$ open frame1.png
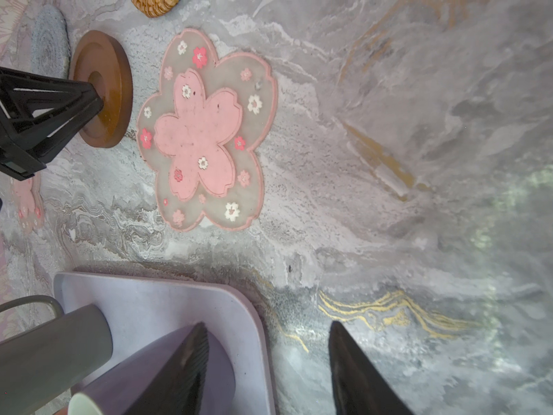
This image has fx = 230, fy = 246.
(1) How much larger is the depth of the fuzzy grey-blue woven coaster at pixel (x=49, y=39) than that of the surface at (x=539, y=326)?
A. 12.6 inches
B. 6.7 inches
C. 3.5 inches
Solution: B. 6.7 inches
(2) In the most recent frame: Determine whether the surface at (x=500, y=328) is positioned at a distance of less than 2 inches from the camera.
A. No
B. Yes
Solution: A. No
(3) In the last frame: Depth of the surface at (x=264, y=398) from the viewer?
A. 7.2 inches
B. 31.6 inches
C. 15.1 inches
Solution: A. 7.2 inches
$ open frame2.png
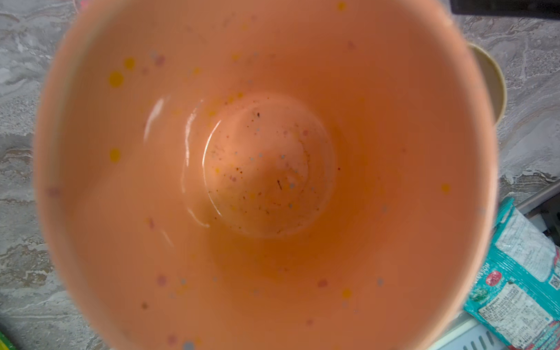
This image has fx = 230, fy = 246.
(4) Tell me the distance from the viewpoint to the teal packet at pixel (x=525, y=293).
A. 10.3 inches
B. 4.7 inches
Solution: A. 10.3 inches
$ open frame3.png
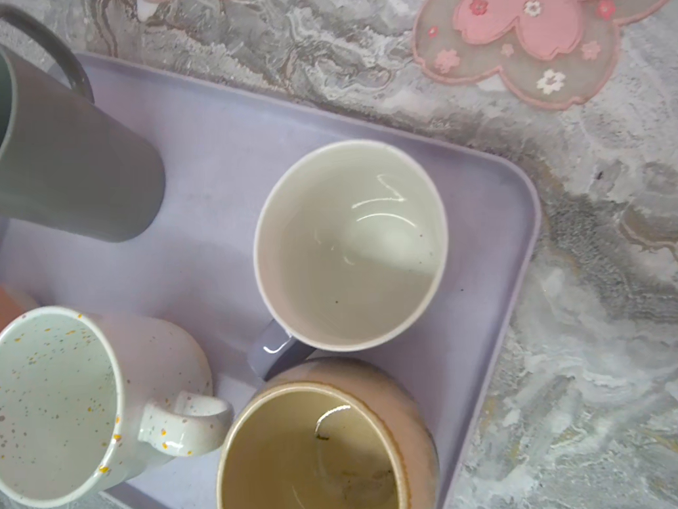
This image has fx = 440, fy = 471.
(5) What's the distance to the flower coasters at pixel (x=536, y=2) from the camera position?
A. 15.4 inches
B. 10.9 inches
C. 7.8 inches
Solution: B. 10.9 inches
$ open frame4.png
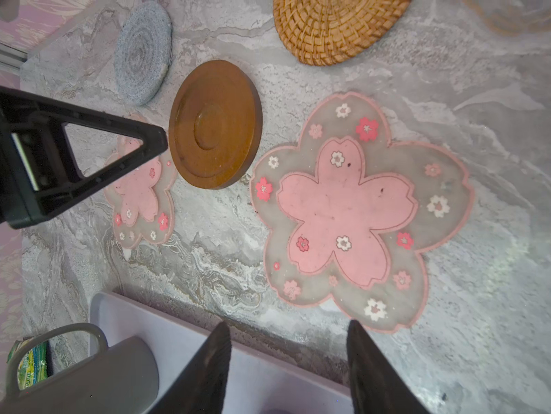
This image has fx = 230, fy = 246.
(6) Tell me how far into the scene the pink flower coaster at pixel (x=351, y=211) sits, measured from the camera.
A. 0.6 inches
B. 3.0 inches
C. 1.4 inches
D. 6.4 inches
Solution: D. 6.4 inches
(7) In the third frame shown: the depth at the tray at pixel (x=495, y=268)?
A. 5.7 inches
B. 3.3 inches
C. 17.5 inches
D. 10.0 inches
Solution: D. 10.0 inches
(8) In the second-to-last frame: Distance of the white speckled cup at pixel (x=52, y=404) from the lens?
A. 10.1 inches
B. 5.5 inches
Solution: A. 10.1 inches
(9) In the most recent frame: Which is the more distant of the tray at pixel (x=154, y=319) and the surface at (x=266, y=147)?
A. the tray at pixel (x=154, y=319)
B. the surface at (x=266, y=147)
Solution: A. the tray at pixel (x=154, y=319)
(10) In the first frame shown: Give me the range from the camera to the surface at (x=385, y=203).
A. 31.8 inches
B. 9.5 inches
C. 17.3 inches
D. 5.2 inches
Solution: D. 5.2 inches
